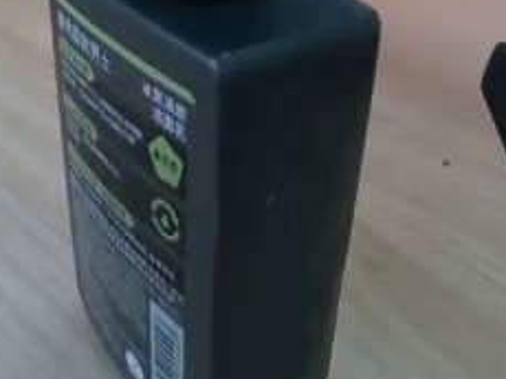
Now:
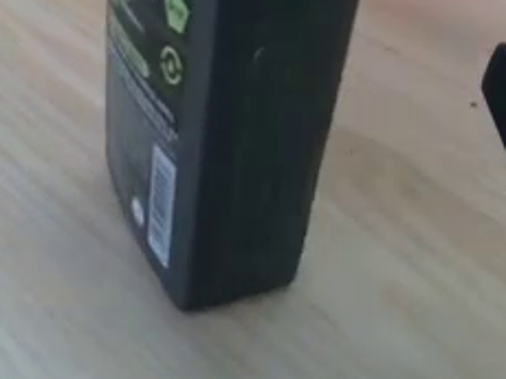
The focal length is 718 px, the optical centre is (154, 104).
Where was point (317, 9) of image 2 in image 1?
moved
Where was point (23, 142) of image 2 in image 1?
out of view
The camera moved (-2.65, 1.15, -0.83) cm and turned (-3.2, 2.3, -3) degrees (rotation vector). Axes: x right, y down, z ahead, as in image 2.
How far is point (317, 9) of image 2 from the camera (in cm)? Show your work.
Same point in image 1: it moved, so can't triangulate
Depth: about 13.8 cm
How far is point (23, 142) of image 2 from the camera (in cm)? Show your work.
Same point in image 1: out of view, so can't triangulate
Depth: about 23.6 cm
